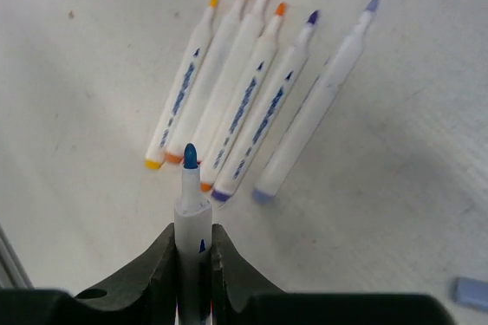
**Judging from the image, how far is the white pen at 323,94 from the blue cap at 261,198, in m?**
0.067m.

